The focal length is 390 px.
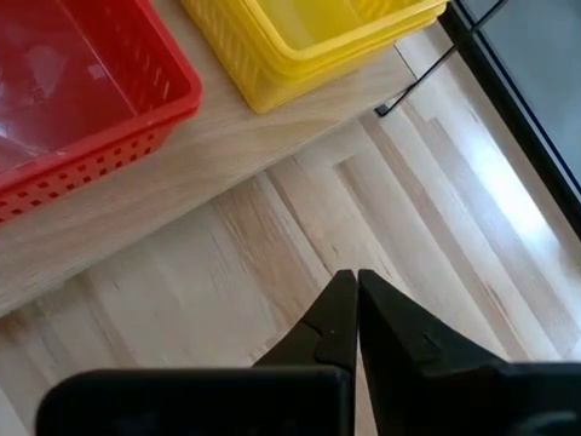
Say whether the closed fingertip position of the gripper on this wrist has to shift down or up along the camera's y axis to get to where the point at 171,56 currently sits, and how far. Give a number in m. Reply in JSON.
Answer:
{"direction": "up", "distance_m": 0.077}

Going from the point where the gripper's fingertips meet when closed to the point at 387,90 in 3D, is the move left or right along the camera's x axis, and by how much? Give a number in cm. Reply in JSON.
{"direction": "right", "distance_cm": 4.7}

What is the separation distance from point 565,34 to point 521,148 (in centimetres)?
221.9

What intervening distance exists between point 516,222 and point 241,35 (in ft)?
0.902

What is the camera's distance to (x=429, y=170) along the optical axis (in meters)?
0.308

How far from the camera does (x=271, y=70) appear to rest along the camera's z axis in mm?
164

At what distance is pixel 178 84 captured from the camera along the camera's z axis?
153mm

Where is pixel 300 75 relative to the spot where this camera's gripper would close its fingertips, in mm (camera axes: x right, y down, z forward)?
(-15, -79, 59)

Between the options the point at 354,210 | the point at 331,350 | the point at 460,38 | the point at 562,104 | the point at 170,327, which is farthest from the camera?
the point at 562,104

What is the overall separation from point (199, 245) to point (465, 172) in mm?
223

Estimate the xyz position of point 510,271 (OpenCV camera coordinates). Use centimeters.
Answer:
(18.0, 4.4, 30.7)

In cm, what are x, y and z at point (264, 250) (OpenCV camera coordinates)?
(-1.6, 2.0, 25.2)

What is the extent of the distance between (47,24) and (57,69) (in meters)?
0.024

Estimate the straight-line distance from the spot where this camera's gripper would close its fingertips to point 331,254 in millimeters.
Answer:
158

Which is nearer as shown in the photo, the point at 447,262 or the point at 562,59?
the point at 447,262

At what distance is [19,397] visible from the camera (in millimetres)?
198

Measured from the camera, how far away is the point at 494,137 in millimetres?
341

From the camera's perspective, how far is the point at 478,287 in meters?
0.294

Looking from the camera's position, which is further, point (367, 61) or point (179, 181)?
point (367, 61)

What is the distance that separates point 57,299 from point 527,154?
378mm

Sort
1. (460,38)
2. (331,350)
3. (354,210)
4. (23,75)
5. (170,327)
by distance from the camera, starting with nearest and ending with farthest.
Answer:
(331,350), (23,75), (170,327), (354,210), (460,38)

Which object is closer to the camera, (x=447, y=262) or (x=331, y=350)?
(x=331, y=350)

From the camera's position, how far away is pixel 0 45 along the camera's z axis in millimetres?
191

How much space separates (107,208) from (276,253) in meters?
0.104

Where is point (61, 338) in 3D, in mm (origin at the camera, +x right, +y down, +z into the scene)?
(-117, 62, 209)

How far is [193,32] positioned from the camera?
22.6 centimetres

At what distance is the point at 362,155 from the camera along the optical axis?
0.963 feet
